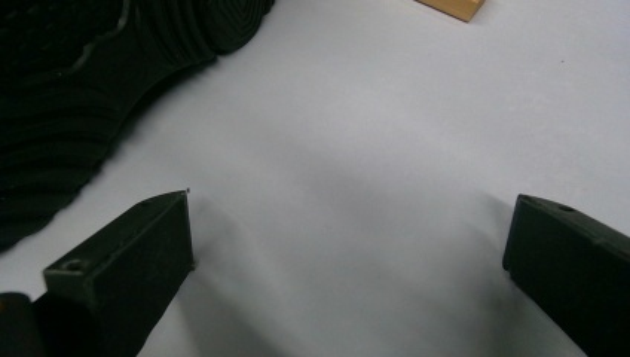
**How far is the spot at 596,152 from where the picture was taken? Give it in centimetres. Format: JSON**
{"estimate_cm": 11.8}

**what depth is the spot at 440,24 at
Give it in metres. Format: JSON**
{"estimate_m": 0.147}

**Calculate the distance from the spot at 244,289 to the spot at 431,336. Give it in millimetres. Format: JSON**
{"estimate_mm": 58}

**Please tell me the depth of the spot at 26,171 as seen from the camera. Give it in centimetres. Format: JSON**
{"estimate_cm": 9.8}

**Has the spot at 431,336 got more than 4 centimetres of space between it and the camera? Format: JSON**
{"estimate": true}

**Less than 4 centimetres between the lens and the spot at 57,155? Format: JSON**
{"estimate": false}

